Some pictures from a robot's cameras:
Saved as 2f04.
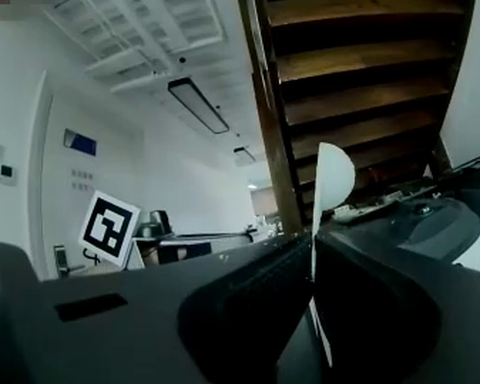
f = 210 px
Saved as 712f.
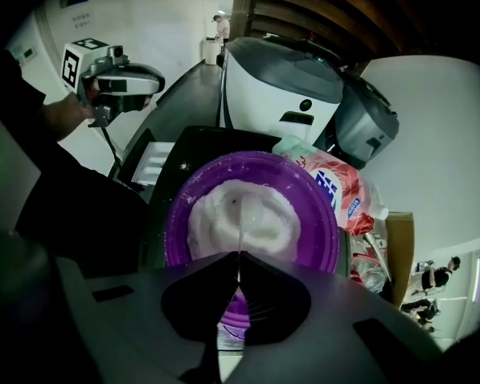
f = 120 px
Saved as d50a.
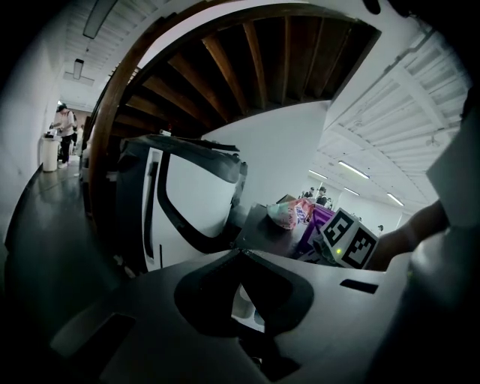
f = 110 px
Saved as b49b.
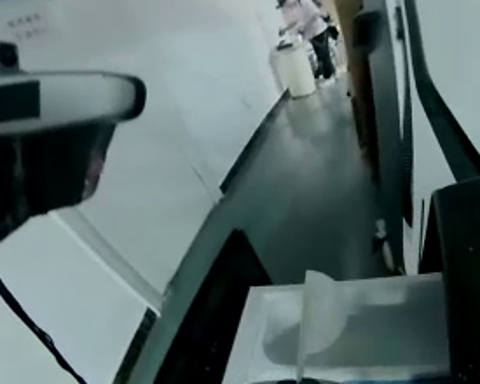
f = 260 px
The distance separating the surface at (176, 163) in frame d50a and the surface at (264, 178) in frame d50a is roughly 54 inches.
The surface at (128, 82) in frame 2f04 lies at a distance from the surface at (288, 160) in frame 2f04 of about 58 inches.
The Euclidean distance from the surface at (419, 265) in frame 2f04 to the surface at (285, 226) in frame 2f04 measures 62 inches.
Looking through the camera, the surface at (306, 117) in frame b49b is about 122 inches away.
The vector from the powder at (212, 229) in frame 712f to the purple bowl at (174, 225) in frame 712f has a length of 2 inches.
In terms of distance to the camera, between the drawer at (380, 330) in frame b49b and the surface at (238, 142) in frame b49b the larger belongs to the surface at (238, 142) in frame b49b.
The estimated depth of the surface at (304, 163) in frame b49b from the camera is 87 inches.
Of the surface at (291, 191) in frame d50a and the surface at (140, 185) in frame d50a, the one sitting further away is the surface at (291, 191) in frame d50a.
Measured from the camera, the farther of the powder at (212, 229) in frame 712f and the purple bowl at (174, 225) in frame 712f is the powder.
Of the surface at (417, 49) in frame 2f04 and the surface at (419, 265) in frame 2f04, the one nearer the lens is the surface at (419, 265) in frame 2f04.
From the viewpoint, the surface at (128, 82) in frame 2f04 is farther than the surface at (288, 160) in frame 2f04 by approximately 12 inches.
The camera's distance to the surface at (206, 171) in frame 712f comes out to 4 inches.
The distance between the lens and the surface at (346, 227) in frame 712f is 8 inches.
